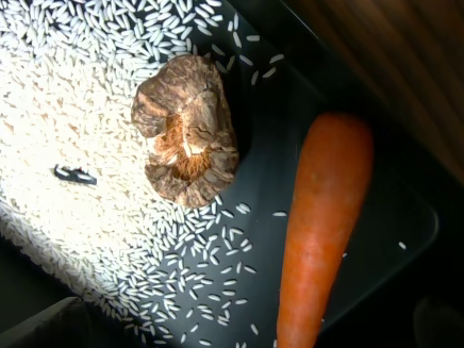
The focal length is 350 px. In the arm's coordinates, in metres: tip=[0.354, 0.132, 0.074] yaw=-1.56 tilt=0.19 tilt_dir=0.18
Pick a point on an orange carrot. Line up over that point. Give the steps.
Orange carrot: at (319, 234)
Spot straight below the gripper: (256, 215)
Error right in the image ~ 0.027 m
Error up in the image ~ 0.003 m
Image right, in the arm's axes = (cos(yaw), sin(yaw)) = (cos(-1.56), sin(-1.56)) = (0.011, -1.000)
Image up, in the arm's axes = (-sin(yaw), cos(yaw)) = (1.000, 0.011)
Move = error right * image right + error up * image up = 0.027 * (0.011, -1.000) + 0.003 * (1.000, 0.011) = (0.003, -0.027) m
Target = tip + move = (0.354, 0.132) + (0.003, -0.027) = (0.357, 0.105) m
Distance to move = sqrt(0.003**2 + (-0.027)**2) = 0.027 m
Already lined up (within 0.02 m)? 0.027 >= 0.02, so no
